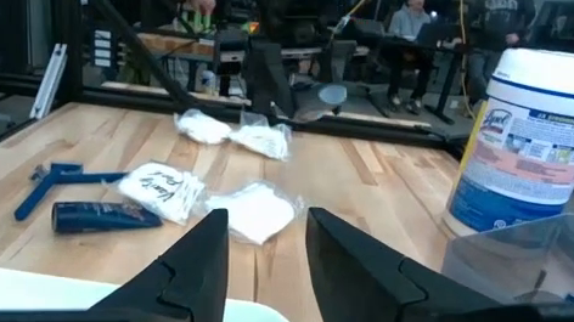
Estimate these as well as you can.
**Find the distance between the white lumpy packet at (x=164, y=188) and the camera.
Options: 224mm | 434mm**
434mm

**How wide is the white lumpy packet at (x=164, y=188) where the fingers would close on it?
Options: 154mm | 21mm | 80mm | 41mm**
80mm

